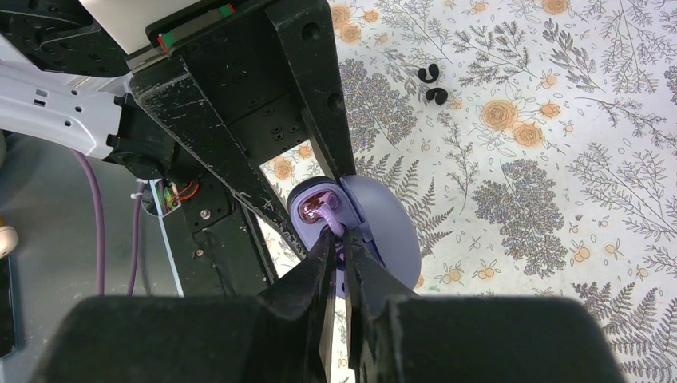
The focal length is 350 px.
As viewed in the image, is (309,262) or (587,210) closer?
(309,262)

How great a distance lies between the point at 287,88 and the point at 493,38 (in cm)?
38.0

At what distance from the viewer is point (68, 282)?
1.773 ft

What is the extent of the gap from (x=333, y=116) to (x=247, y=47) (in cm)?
4.5

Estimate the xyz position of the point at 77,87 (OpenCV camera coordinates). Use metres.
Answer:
(-0.276, -0.113, 0.356)

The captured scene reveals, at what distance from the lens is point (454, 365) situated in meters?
0.03

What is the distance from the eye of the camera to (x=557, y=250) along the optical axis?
363mm

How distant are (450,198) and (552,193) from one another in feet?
0.35

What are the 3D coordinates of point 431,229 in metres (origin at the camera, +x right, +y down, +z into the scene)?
(0.105, 0.040, 0.405)

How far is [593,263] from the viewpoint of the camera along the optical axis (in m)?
0.35

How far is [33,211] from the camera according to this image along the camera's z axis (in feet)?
1.97

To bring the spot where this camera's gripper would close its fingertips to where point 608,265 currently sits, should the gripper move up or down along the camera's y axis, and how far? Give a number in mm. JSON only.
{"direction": "down", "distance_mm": 53}

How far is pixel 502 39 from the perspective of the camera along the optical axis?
43.4cm

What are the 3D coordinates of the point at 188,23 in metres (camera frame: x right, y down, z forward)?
(-0.056, -0.063, 0.125)

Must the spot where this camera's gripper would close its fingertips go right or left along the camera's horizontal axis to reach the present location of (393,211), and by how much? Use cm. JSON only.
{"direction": "right", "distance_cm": 2.2}

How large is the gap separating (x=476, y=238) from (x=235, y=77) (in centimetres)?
32.7

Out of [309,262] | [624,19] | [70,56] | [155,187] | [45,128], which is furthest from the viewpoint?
[155,187]

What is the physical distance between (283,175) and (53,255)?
42.5 centimetres

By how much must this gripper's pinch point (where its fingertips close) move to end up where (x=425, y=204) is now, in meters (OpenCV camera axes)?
(0.100, -0.007, 0.264)

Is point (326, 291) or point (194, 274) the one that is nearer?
point (326, 291)

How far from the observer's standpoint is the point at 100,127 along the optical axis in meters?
0.36

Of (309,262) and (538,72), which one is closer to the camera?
(309,262)

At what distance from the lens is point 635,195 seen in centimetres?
35.5

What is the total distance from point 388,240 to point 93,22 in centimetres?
20.3

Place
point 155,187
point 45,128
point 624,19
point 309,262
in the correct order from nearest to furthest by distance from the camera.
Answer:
point 309,262
point 45,128
point 624,19
point 155,187

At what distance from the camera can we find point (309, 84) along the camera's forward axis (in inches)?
5.60

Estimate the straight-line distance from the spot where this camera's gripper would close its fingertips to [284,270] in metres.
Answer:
0.31
